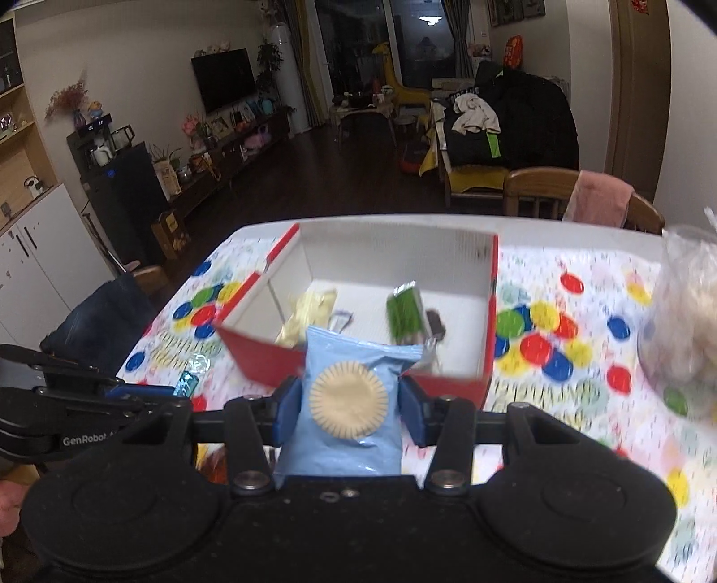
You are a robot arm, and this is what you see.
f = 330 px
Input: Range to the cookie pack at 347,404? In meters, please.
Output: 0.135 m
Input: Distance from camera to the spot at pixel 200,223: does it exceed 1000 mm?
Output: Yes
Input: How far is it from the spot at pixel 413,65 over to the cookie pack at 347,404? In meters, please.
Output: 4.926 m
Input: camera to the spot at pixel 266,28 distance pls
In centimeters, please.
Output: 334.6 cm
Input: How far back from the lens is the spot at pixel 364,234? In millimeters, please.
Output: 447 mm
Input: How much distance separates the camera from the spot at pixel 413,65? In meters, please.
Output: 3.655 m
